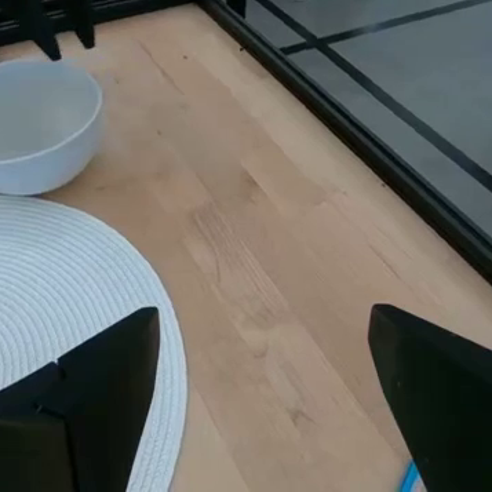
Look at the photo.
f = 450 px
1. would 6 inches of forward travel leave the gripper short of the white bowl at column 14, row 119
Yes
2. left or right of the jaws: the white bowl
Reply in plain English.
Left, I think.
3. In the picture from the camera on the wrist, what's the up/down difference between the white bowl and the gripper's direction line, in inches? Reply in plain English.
I'd say 0.8 inches up.
